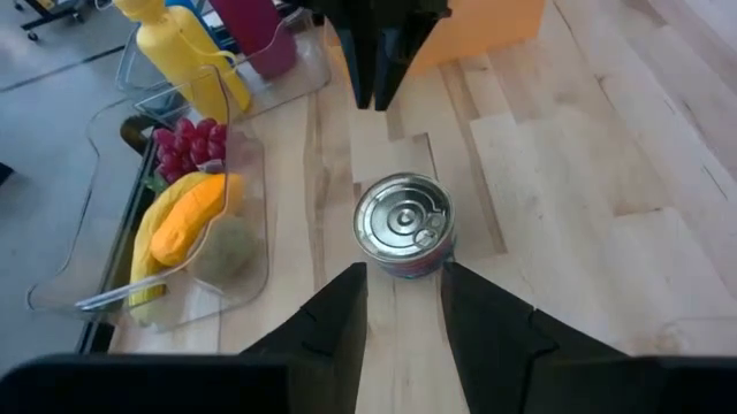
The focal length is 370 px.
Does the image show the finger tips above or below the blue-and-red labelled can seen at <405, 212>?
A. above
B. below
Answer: B.
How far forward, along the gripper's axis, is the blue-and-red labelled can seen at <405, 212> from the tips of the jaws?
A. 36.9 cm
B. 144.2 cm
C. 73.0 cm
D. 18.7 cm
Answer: D.
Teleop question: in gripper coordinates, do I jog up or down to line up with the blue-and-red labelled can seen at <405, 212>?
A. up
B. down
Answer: B.
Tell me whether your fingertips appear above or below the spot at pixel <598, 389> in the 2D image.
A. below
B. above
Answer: B.
